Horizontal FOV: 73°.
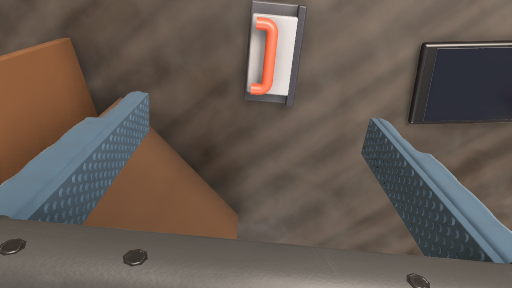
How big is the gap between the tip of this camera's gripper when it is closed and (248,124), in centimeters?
14.6

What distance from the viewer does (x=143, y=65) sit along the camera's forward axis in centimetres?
32.7

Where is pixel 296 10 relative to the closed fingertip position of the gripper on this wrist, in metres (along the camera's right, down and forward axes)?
(0.033, -0.104, 0.094)

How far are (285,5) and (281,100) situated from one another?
8.5cm

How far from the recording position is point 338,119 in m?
0.35

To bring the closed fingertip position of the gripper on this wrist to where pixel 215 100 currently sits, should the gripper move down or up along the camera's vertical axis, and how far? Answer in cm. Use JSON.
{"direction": "up", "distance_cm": 3.1}

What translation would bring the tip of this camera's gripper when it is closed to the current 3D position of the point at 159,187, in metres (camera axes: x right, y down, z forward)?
(-0.085, 0.049, 0.093)

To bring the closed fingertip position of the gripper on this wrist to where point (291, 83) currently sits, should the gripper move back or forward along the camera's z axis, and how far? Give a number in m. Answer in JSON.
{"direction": "forward", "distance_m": 0.114}

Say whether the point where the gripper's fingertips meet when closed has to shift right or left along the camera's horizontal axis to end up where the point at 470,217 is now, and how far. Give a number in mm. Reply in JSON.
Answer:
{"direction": "right", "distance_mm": 71}

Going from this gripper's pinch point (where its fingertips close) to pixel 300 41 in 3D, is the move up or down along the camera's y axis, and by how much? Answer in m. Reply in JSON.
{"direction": "up", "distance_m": 0.078}

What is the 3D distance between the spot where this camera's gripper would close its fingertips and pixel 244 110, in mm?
141

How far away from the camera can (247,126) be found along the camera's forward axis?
0.35m

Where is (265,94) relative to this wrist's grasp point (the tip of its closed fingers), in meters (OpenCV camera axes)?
(0.007, -0.036, 0.126)

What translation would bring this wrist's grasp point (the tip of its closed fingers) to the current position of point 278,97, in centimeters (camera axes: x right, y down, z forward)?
(2.0, -3.3, 12.7)

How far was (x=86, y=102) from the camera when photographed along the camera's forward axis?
325 millimetres

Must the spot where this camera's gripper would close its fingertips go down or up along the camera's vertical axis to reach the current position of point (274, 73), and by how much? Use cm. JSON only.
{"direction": "up", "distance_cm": 5.2}

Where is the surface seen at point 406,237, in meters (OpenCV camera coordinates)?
(0.179, 0.111, 0.415)

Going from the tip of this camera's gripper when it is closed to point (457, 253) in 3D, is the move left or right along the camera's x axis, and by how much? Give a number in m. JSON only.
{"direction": "right", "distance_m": 0.065}
